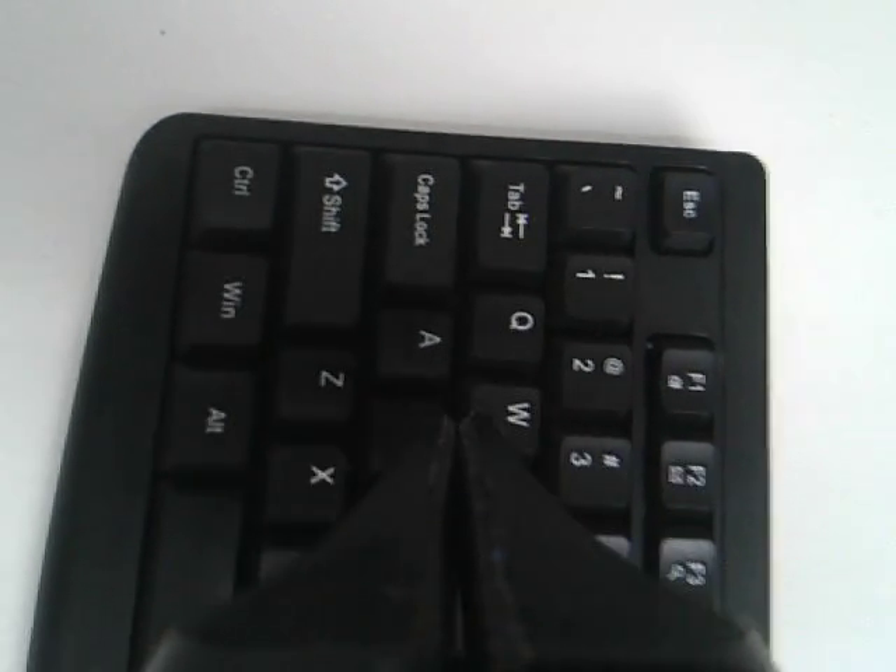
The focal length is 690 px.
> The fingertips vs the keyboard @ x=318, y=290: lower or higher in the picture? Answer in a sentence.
In the picture, the fingertips appear lower than the keyboard @ x=318, y=290.
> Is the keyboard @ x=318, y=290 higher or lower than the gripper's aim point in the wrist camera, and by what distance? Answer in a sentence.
In the end effector frame, the vertical misalignment between the approach axis and the keyboard @ x=318, y=290 is 0.028m up.
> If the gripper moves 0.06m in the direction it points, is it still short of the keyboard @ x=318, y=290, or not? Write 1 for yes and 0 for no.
0
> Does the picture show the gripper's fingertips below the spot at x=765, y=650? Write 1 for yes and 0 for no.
0.
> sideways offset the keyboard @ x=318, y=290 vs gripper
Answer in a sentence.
To be in line with the keyboard @ x=318, y=290, the fingertips should slide 0.027m to the left.
